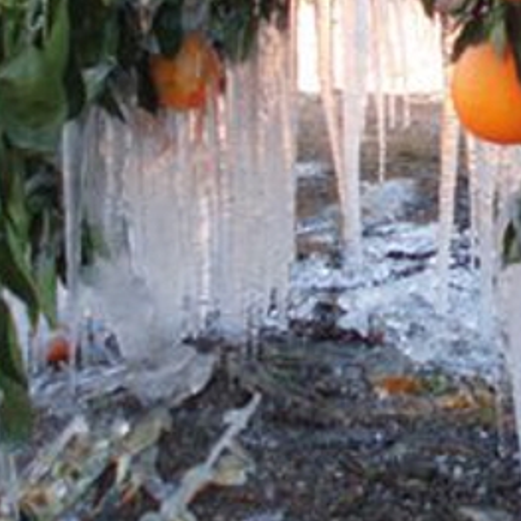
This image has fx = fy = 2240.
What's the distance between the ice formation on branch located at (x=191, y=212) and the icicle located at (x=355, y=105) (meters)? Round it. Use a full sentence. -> The estimated distance from the icicle located at (x=355, y=105) to the ice formation on branch located at (x=191, y=212) is 0.2 m.
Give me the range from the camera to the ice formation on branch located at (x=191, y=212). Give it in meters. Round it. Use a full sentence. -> The ice formation on branch located at (x=191, y=212) sits 2.0 m from the camera.
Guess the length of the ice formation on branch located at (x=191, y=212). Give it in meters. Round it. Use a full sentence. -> The span of the ice formation on branch located at (x=191, y=212) along its longest direction is 0.3 m.
